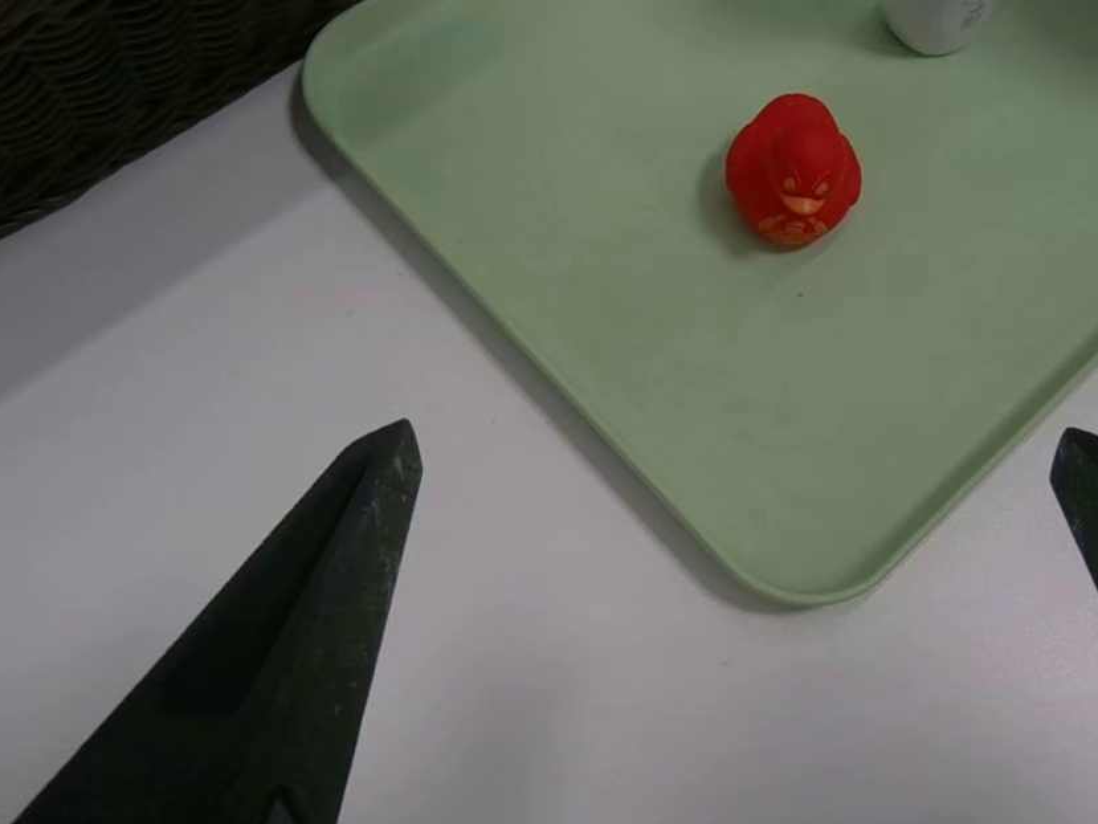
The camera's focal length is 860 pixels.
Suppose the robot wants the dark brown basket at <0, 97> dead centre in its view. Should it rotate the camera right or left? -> left
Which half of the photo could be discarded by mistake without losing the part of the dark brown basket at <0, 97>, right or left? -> right
